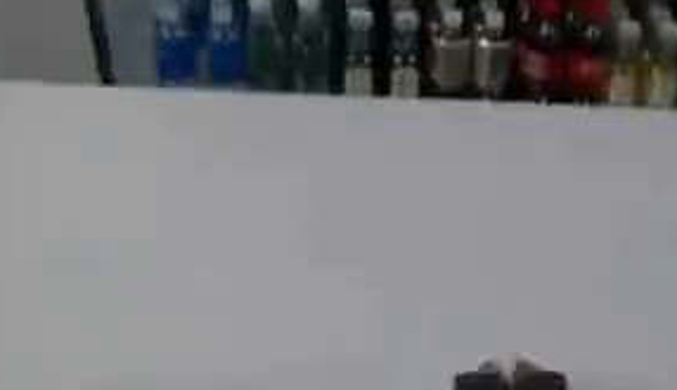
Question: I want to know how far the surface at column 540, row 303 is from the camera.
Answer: 12.8 in

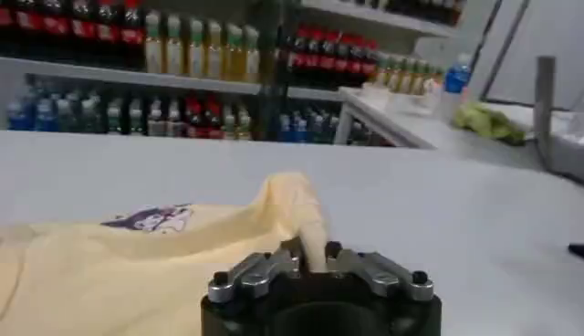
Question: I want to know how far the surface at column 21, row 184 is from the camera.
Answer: 12.7 in

